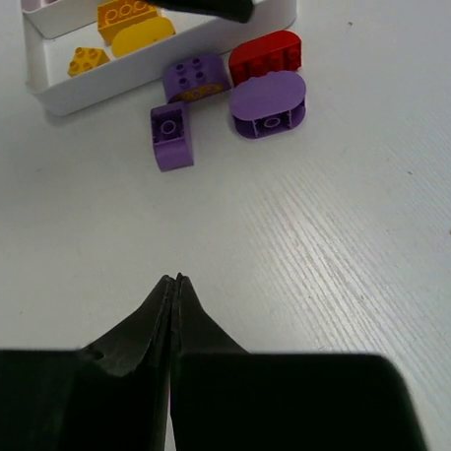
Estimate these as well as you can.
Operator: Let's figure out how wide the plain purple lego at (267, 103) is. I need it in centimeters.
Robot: ~6.0 cm
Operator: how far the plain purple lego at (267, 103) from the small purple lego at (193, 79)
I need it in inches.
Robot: ~3.2 in
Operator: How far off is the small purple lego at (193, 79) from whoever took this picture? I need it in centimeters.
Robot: ~35.3 cm
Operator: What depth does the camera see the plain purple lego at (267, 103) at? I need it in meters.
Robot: ~0.312 m
